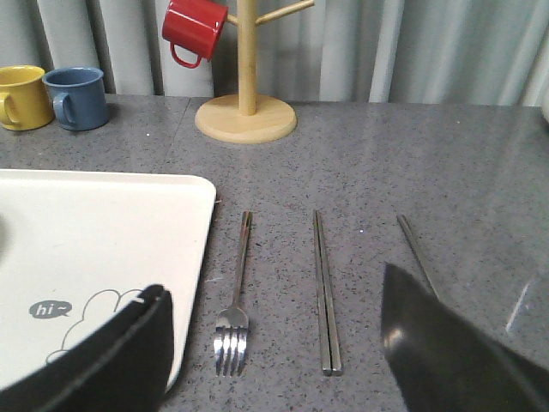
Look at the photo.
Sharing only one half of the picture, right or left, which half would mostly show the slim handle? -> right
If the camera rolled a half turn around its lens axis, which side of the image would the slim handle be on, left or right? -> left
